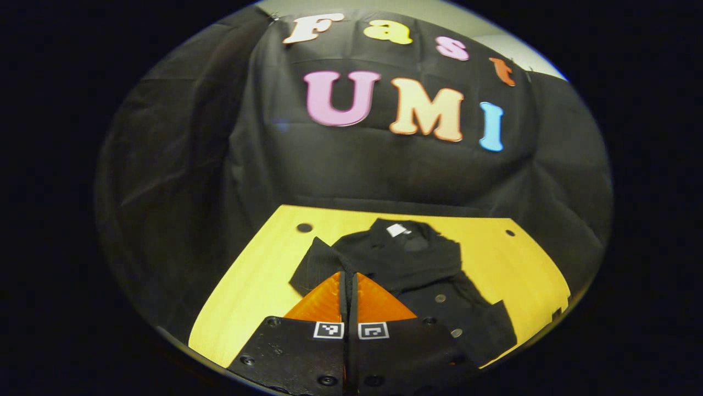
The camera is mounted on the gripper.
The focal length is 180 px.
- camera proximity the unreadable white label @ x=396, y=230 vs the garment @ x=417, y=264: The garment
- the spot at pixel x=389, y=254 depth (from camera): 40.4 cm
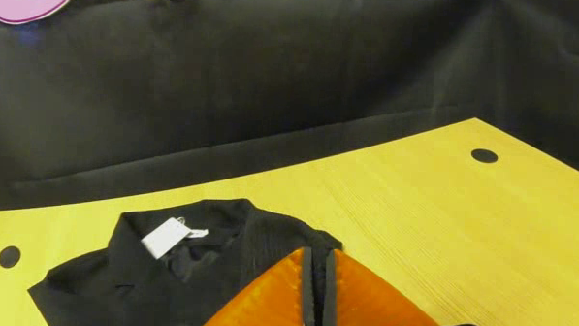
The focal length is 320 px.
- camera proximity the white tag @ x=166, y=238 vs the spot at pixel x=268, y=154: The white tag @ x=166, y=238
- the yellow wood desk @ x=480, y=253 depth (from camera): 30.0 cm
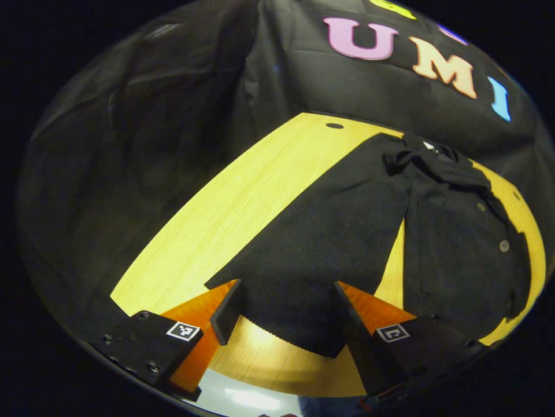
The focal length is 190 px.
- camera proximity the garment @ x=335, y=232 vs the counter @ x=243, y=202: The garment
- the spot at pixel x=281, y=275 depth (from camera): 14.8 cm
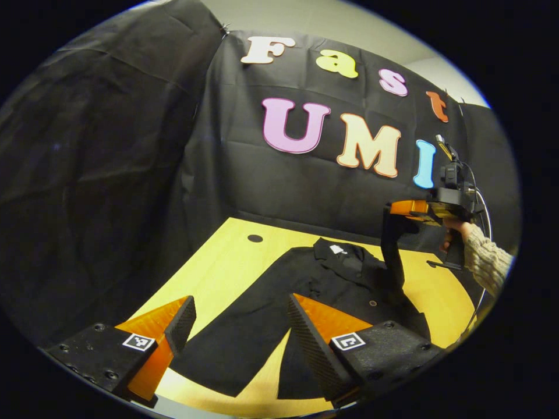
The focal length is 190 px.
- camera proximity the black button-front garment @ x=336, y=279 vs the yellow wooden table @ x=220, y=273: The yellow wooden table
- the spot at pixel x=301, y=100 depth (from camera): 70.5 cm
